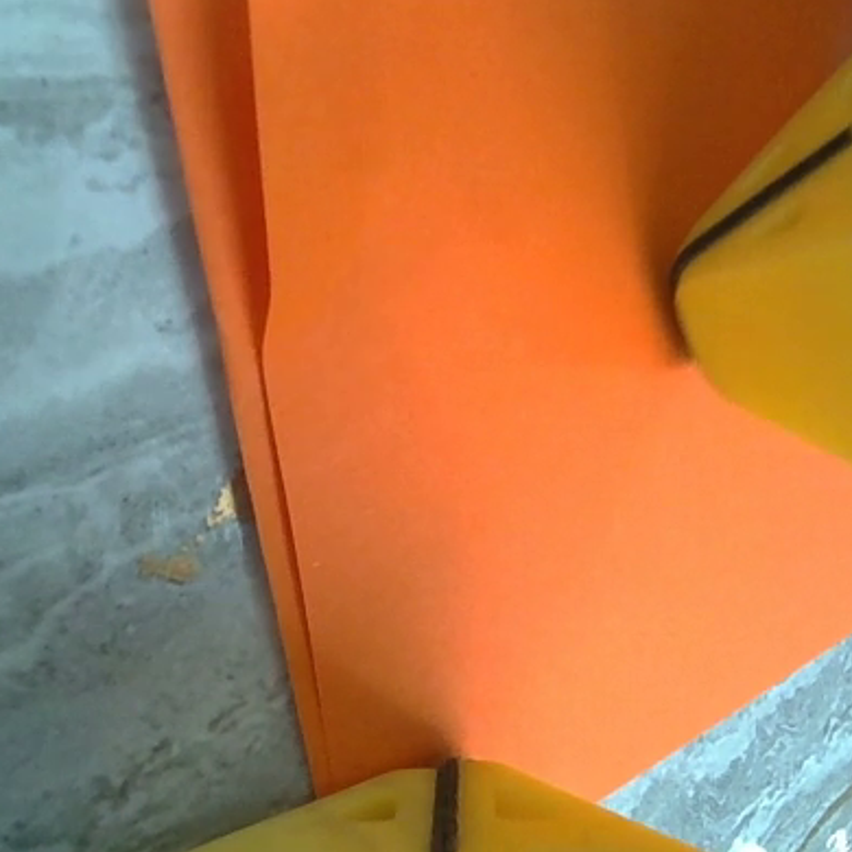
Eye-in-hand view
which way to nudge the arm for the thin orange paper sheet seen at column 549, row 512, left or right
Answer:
right
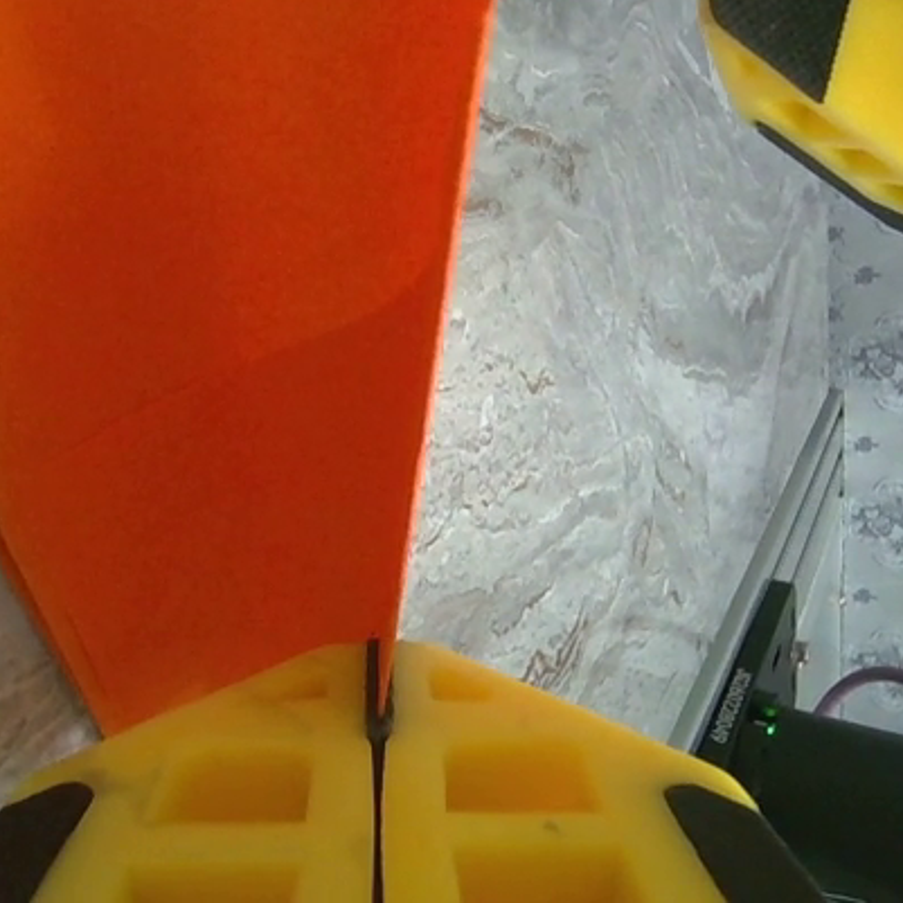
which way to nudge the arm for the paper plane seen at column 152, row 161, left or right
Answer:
left
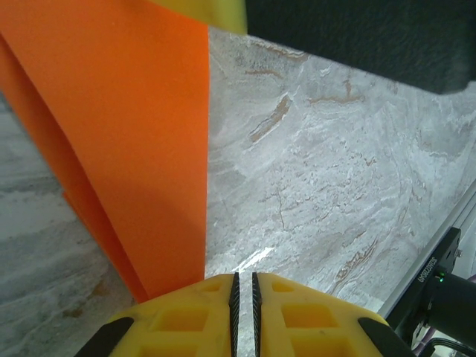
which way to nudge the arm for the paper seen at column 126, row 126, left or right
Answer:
left
